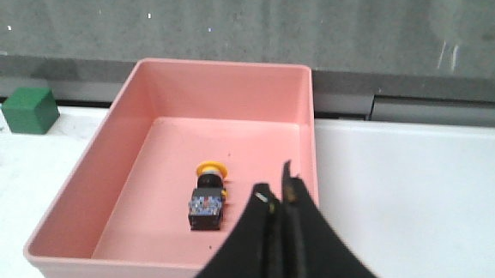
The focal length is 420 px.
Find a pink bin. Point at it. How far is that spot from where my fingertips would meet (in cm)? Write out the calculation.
Where the fingertips would meet: pixel (282, 214), depth: about 11.7 cm
Pink bin: pixel (113, 244), depth: about 45.7 cm
Ahead = object depth - fingertip depth = 45.7 - 11.7 = 34.0 cm
Right of the fingertips: about -17.3 cm
Down from the fingertips: about 12.6 cm
Total distance = sqrt(ahead^2 + right^2 + down^2) = sqrt(34.0^2 + (-17.3)^2 + 12.6^2) = 40.2 cm
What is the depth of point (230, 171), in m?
0.551
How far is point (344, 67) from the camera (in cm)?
60.6
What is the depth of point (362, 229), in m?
0.492
